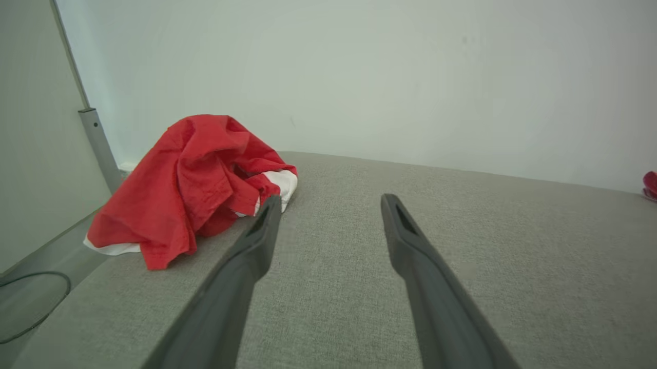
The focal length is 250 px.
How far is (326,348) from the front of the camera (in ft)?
0.599

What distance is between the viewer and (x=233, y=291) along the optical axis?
0.067m

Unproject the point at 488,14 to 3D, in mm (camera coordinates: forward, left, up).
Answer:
(493, -334, 334)

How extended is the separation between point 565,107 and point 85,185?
1.256 meters

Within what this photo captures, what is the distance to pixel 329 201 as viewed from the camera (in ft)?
1.099

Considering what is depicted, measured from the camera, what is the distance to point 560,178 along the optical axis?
58.7cm

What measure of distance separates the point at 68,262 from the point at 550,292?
94.1 cm

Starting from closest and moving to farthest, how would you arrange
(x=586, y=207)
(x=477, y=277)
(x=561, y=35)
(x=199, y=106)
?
1. (x=477, y=277)
2. (x=586, y=207)
3. (x=561, y=35)
4. (x=199, y=106)

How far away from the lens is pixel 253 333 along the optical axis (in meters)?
0.192

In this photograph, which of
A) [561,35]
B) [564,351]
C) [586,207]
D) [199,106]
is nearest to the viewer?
[564,351]

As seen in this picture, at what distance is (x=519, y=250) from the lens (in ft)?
0.846

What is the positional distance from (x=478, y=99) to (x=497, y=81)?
0.167 feet

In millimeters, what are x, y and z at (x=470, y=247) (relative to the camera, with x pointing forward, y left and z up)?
(262, -153, -74)

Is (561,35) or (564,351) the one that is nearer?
(564,351)

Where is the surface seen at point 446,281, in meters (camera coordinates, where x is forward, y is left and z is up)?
(0.064, -0.031, -0.027)

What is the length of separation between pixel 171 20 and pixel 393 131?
62.7 cm

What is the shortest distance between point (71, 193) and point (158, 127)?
0.292 m

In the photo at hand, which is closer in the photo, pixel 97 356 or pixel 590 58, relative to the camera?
pixel 97 356

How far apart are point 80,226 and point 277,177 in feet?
2.500

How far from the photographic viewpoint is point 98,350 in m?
0.182

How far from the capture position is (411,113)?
0.597 meters

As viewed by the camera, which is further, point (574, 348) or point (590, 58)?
point (590, 58)

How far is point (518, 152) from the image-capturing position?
585 mm
